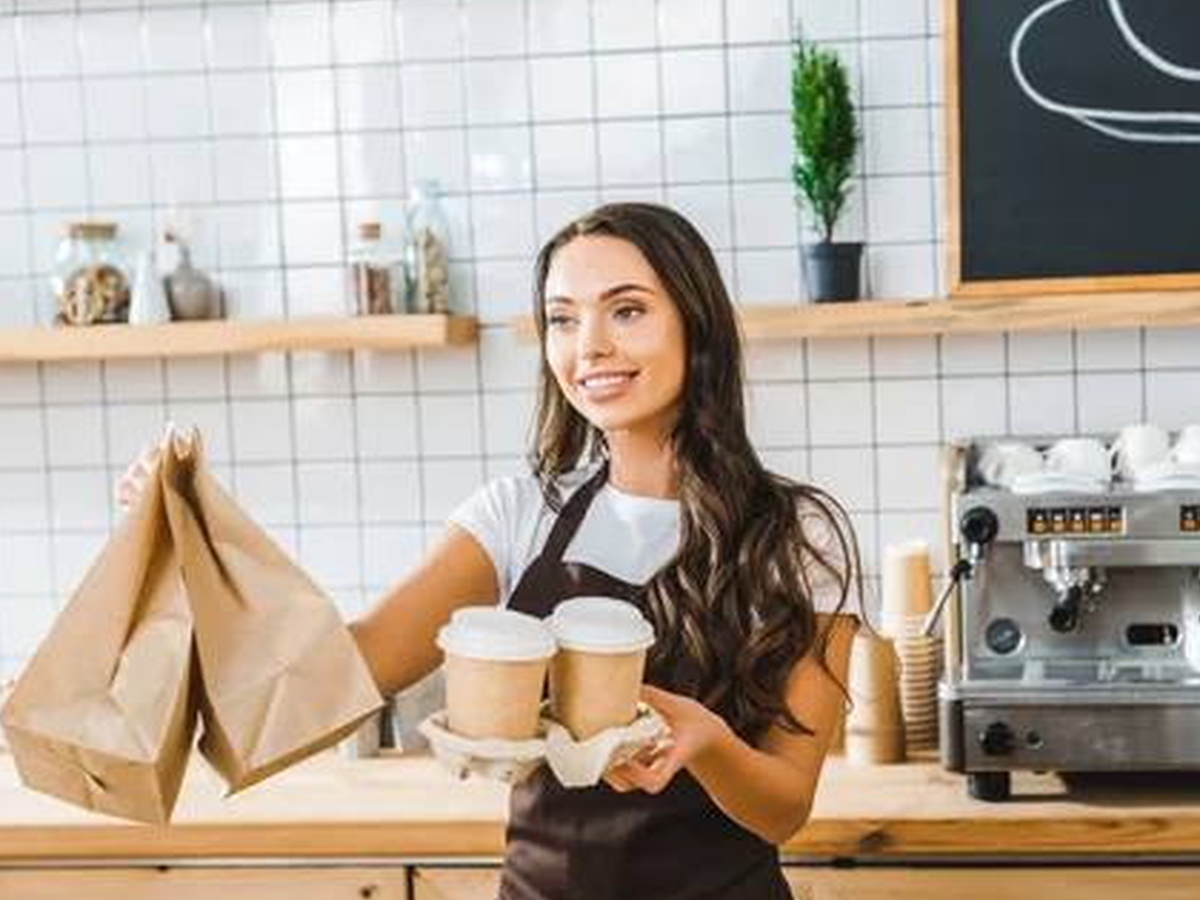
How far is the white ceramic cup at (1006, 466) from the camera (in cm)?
267.8
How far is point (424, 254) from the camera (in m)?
2.941
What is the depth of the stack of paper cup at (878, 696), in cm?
265.8
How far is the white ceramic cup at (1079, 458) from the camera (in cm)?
262.5
